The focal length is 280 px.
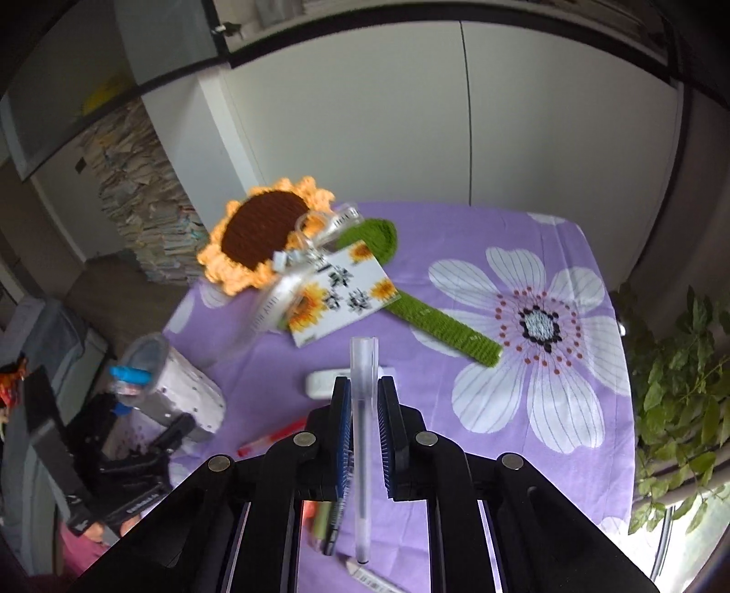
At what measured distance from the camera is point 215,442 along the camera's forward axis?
0.749 feet

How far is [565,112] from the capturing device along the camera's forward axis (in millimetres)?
333

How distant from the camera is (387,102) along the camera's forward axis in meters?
0.443

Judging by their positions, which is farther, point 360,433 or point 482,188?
point 482,188

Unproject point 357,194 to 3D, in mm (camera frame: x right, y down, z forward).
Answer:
(-14, -289, 649)

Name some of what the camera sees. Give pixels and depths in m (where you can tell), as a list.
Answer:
- card (342,292): 0.280 m
- green stem (438,319): 0.247 m
- clear white pen (363,411)
- crochet sunflower (260,237): 0.319 m

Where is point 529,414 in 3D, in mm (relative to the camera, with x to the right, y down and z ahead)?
(141, 86, 197)

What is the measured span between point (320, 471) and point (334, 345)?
0.209 m

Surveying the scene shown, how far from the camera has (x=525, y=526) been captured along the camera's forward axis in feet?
0.137

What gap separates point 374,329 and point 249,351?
0.139 meters

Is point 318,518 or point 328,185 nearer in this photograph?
point 318,518

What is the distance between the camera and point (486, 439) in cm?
19.4

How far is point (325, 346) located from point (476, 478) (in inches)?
8.86

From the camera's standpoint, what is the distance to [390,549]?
15.3 cm

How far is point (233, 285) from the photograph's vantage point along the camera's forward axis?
31.1cm

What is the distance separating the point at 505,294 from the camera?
27.7 cm

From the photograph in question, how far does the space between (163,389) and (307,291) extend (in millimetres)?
172

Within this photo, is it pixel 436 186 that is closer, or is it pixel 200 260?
pixel 200 260
